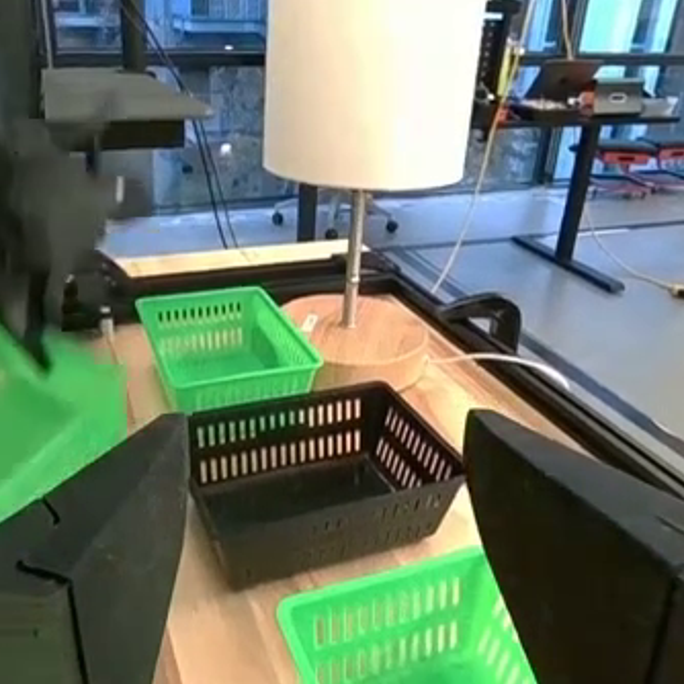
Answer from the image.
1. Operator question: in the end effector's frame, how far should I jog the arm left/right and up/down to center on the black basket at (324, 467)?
Right by 1.0 in; down by 7.8 in.
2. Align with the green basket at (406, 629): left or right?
Right.
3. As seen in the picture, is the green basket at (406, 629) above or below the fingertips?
Below.
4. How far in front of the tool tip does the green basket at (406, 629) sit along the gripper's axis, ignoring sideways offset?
5.7 in.
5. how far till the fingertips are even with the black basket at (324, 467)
11.7 in.
